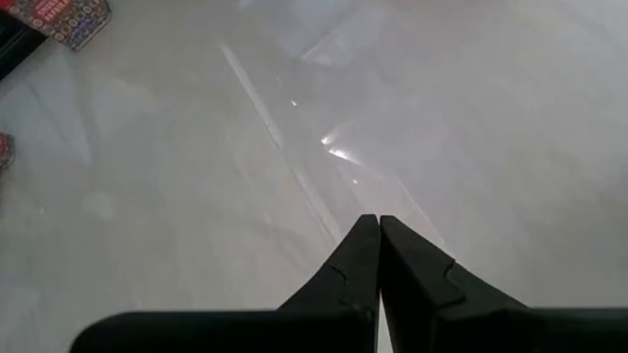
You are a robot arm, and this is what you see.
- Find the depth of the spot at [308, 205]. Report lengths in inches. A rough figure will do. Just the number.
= 10
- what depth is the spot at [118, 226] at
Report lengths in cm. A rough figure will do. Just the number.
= 34
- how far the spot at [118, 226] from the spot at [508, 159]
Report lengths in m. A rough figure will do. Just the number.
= 0.31
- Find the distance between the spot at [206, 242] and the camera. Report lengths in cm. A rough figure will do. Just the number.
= 29
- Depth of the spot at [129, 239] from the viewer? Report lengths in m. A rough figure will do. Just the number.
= 0.33
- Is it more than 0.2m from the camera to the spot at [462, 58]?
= yes
